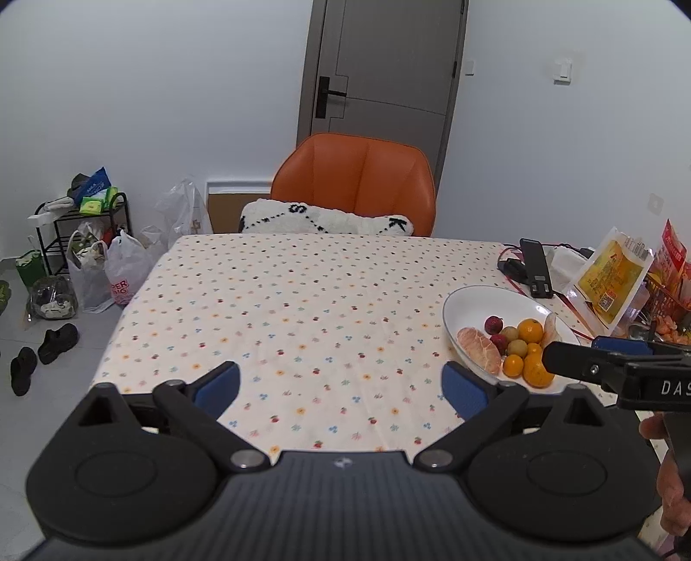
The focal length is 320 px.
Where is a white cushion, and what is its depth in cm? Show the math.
Location: (324, 218)
Edge pixels: (240, 216), (407, 218)
Span in pixels = √((407 − 240)² + (218 − 216)²) = 167 px
Physical span ≈ 45.7 cm
Distance from the camera = focal length × physical span ÷ span in pixels = 320 × 45.7 ÷ 167 = 87.6 cm
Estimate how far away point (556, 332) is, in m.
0.355
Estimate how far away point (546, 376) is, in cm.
29.8
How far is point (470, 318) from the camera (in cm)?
40.6
